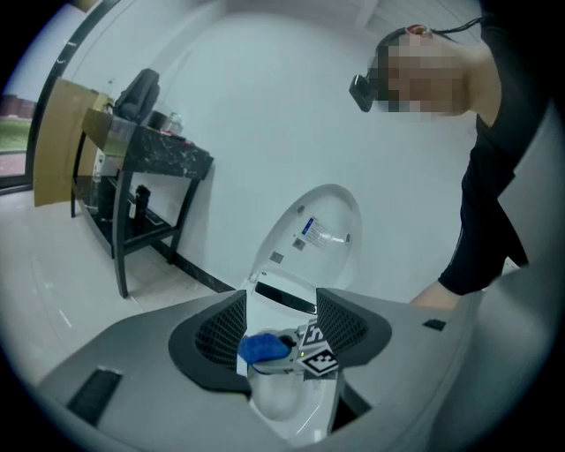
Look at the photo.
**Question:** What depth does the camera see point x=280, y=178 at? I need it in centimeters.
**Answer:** 64.8 cm.

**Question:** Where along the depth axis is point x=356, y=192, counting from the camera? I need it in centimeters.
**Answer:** 60.2 cm.

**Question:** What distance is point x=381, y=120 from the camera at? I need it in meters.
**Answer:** 0.545 m.

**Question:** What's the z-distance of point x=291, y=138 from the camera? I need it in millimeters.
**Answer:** 603 mm.

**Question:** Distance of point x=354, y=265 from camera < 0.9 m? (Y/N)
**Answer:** Y.

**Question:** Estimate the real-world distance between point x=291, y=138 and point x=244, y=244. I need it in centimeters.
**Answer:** 66.0 cm.

